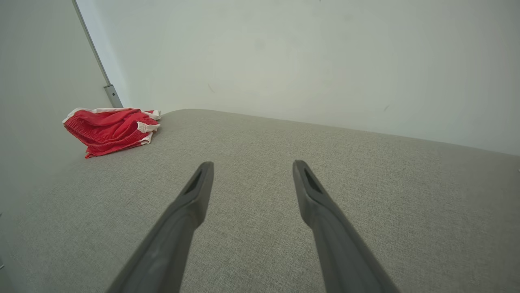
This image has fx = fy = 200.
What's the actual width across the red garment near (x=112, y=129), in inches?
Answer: Looks like 6.2 in.
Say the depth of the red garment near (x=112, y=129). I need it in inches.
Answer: 16.7 in or so.
